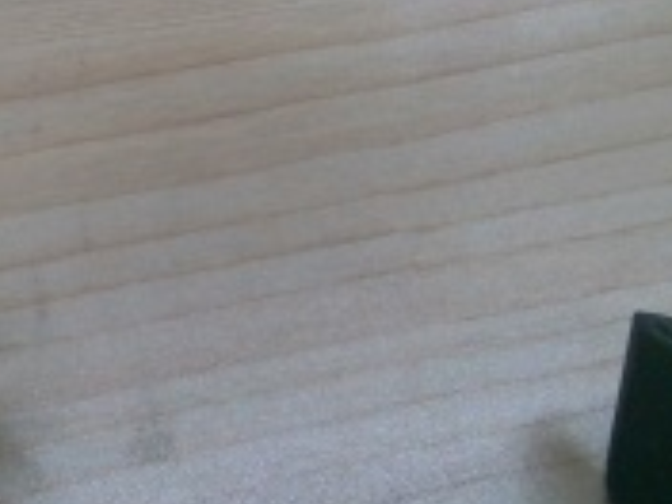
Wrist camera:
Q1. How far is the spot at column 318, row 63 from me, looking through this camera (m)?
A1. 0.140

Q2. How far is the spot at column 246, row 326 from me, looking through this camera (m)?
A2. 0.114

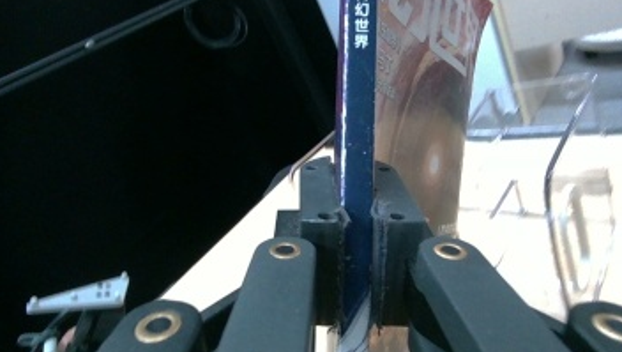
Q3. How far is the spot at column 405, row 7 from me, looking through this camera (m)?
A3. 0.131

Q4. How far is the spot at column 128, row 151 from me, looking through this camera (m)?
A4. 1.378

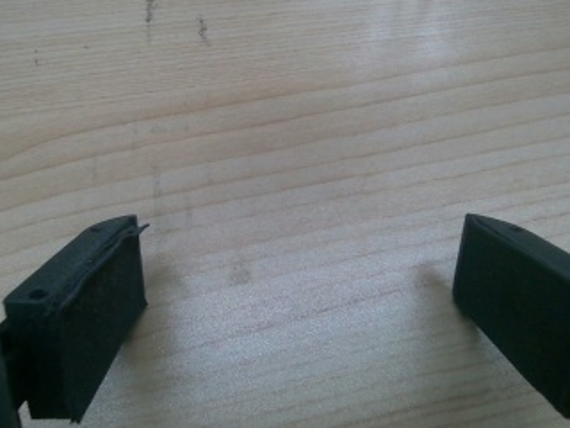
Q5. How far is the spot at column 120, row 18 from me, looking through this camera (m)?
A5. 0.151

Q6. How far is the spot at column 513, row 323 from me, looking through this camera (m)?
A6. 0.078

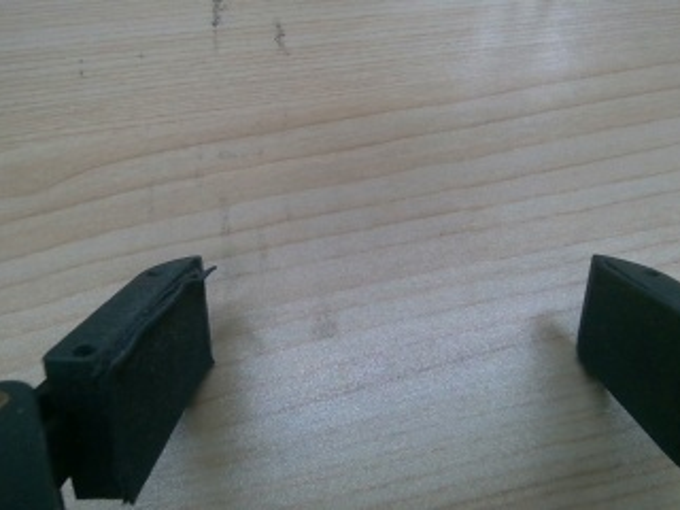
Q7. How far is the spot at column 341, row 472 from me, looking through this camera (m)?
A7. 0.094

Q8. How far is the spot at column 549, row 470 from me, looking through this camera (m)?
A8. 0.093

